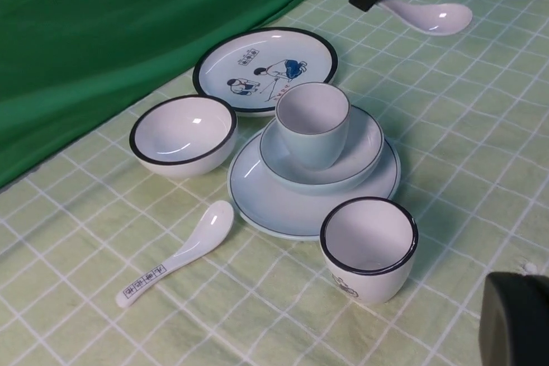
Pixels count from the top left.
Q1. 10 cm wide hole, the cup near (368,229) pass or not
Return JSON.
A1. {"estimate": true}

